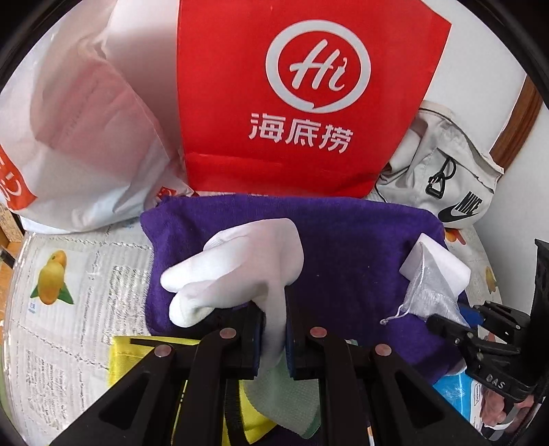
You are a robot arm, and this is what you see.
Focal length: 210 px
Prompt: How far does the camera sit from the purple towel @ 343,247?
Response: approx. 22.1 cm

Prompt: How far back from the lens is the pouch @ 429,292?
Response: approx. 18.0 cm

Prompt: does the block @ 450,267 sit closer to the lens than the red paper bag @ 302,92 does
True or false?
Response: false

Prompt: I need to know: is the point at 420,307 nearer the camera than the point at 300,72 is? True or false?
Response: false

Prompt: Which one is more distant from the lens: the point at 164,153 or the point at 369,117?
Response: the point at 164,153

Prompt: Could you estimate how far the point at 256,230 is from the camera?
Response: approx. 12.3 cm

